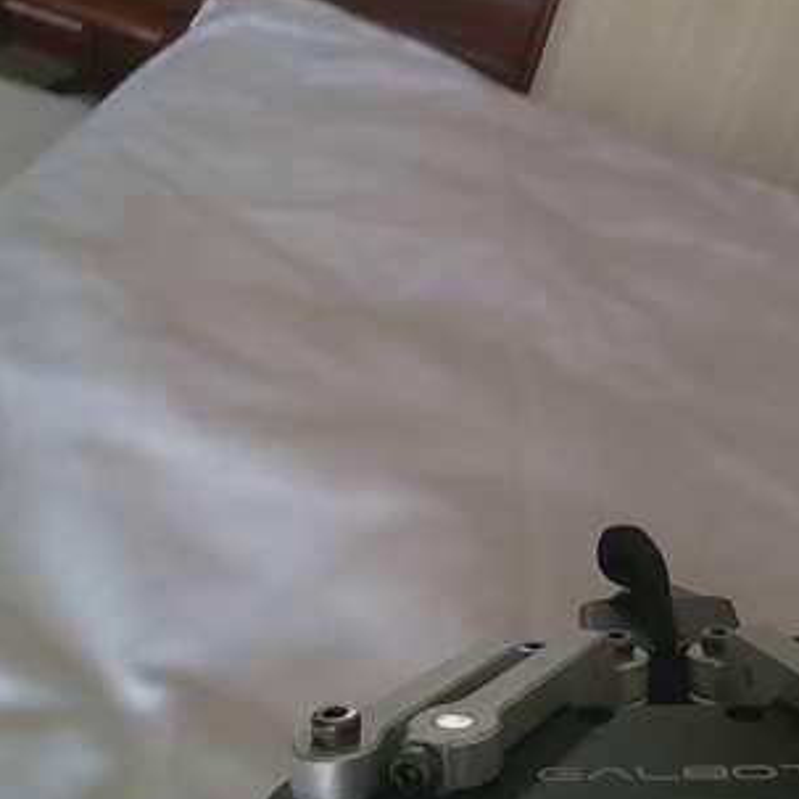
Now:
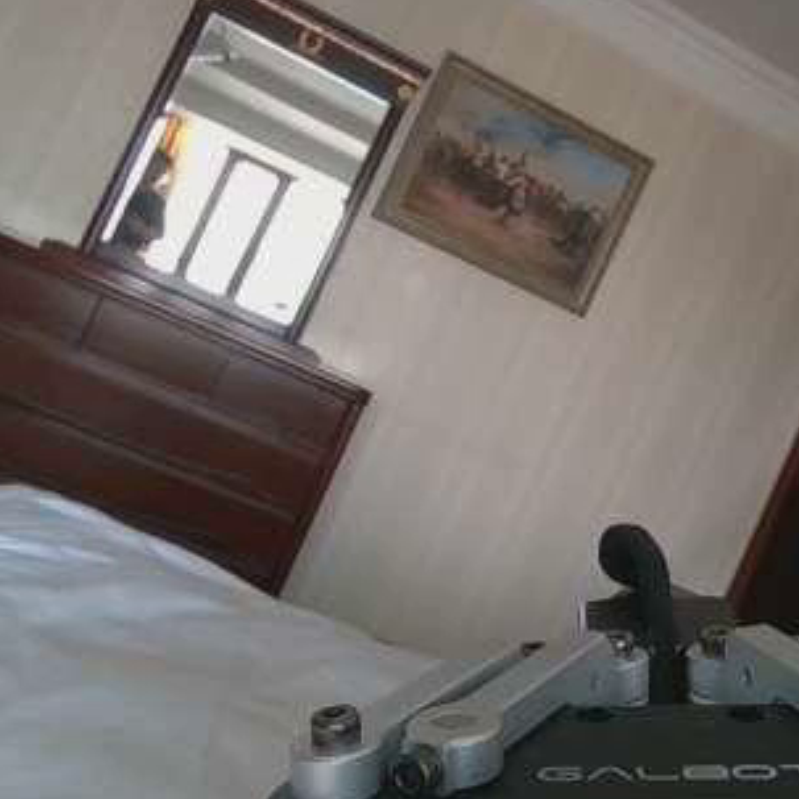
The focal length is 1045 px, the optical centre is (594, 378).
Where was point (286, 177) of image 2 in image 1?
out of view
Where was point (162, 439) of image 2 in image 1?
out of view
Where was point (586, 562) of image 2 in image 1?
out of view
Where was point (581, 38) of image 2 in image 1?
out of view
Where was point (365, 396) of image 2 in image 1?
out of view
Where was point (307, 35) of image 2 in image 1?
out of view
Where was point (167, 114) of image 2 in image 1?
out of view
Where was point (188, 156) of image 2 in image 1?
out of view
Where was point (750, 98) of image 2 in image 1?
out of view
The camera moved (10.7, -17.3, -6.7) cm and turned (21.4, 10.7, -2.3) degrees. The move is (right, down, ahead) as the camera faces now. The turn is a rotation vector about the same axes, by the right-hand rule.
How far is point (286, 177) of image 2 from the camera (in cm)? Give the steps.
Same point in image 1: out of view, so can't triangulate
Depth ≈ 327.6 cm
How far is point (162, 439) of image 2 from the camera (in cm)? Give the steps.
Same point in image 1: out of view, so can't triangulate
Depth ≈ 282.1 cm
